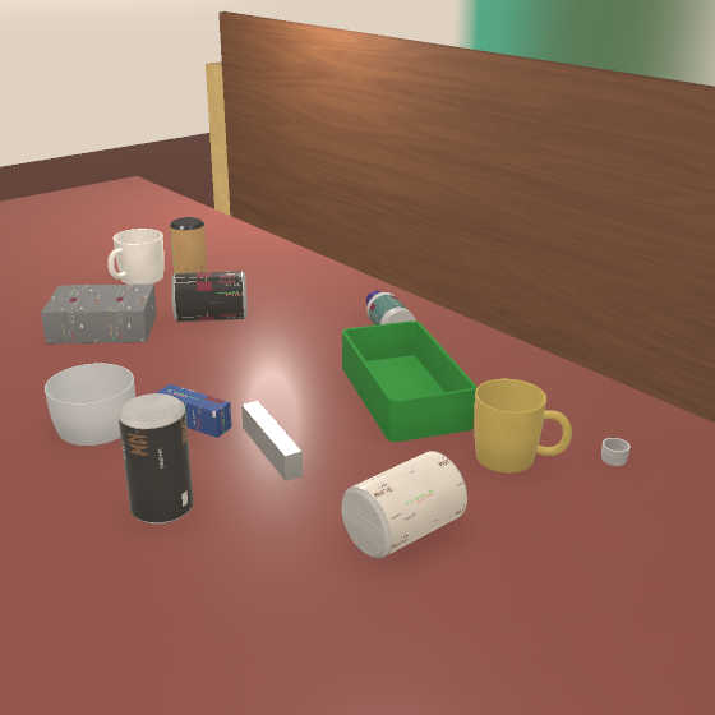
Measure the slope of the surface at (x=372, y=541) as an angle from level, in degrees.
90°
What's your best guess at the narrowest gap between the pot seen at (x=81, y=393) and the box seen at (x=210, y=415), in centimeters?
2.4 cm
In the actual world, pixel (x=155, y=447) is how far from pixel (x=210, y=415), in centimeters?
18.9 cm
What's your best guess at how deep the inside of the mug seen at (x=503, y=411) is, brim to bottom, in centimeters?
7.7 cm
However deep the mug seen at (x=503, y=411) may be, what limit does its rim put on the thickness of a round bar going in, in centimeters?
7.6 cm
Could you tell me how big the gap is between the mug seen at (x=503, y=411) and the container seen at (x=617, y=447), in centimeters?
5.1 cm
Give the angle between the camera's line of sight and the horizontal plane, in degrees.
27°
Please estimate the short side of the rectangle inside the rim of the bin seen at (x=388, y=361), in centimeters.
10.4 cm
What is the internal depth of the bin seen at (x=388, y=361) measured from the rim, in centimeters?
5.2 cm
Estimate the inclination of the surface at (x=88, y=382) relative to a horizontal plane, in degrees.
86°
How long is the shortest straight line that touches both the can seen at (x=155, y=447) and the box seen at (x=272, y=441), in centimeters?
10.2 cm
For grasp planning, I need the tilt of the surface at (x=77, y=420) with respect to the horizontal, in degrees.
86°
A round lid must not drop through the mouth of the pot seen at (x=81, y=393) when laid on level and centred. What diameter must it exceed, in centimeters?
10.1 cm
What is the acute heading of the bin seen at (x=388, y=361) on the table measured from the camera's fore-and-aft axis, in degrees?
17°
